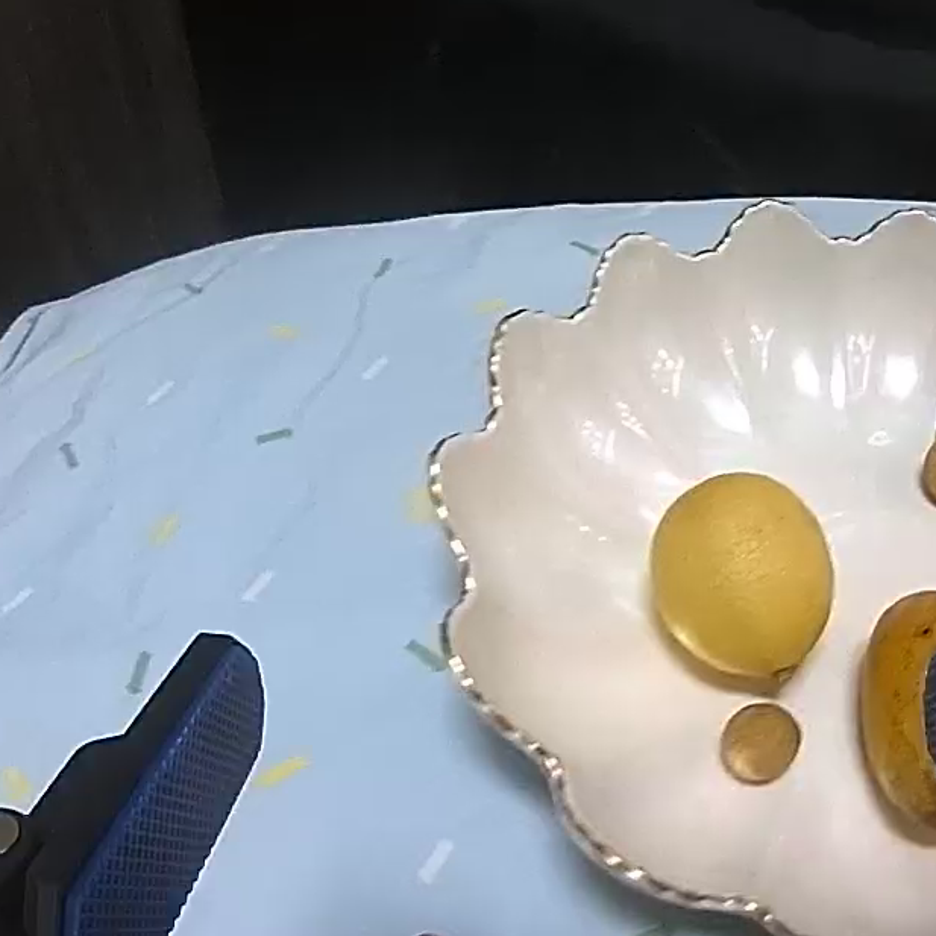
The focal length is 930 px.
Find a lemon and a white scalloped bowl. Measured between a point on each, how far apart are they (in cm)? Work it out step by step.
Lemon: pixel (739, 575), depth ≈ 25.1 cm
White scalloped bowl: pixel (756, 332), depth ≈ 35.1 cm
Gap in the image plane ≈ 7.7 cm
Depth gap = 35.1 − 25.1 = 10.0 cm
Distance = √(gap in the image plane² + depth gap²) = √(7.7² + 10.0²) = 12.6 cm
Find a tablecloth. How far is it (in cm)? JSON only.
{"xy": [181, 455], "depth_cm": 34.3}
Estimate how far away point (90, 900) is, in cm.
6.3
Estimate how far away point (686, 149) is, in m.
0.585
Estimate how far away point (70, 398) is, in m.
0.360
